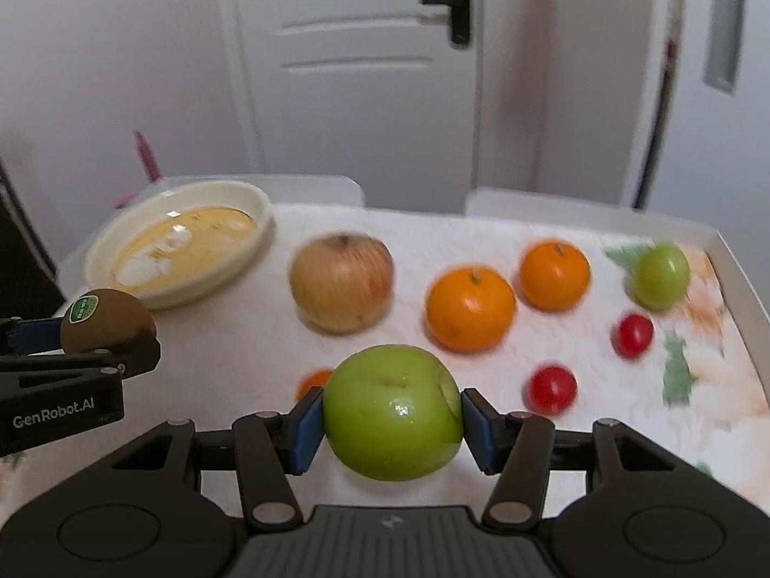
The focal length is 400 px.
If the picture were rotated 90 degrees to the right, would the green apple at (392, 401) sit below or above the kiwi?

below

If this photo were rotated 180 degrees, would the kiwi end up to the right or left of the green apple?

right

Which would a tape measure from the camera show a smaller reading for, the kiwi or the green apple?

the green apple

